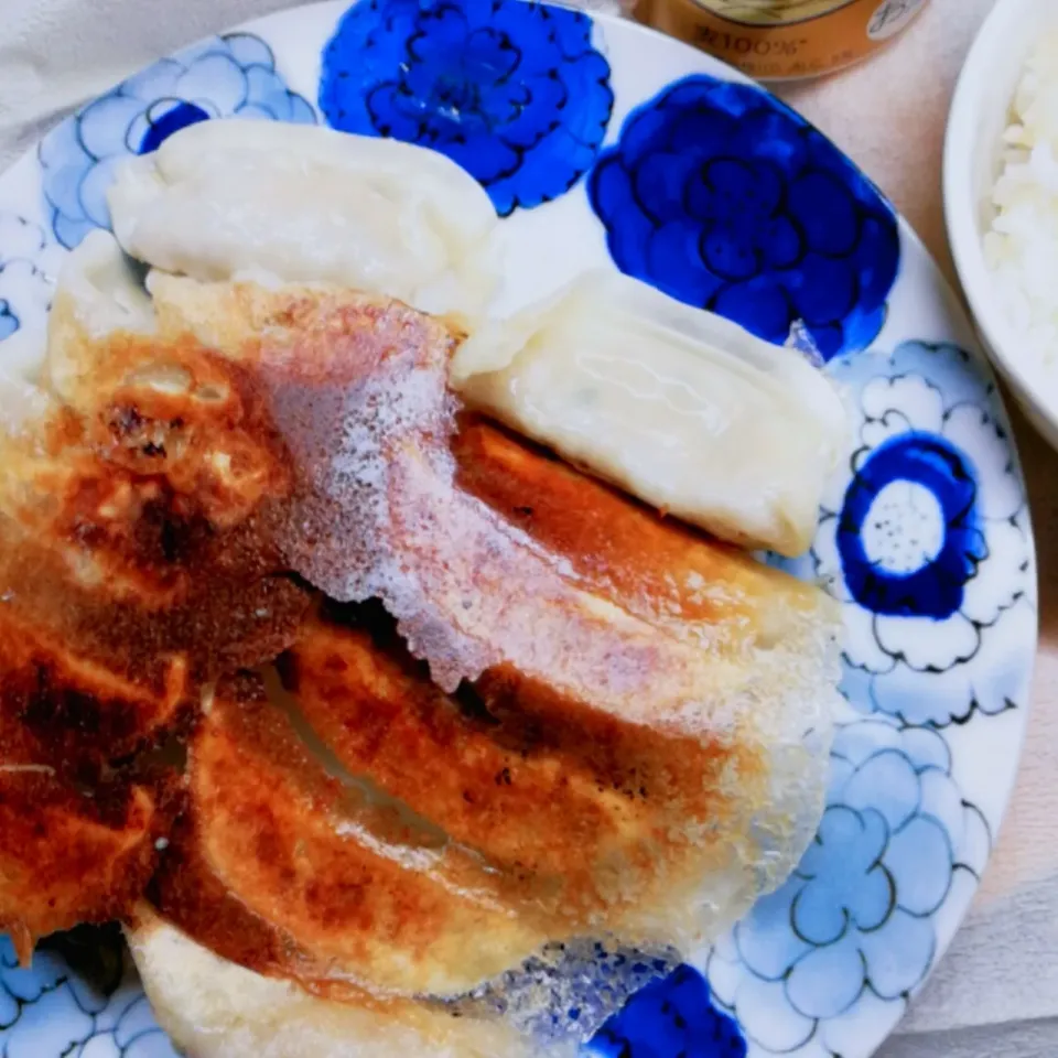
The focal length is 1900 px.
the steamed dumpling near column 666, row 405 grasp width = 0.041 m.
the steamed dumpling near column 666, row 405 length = 0.080 m.
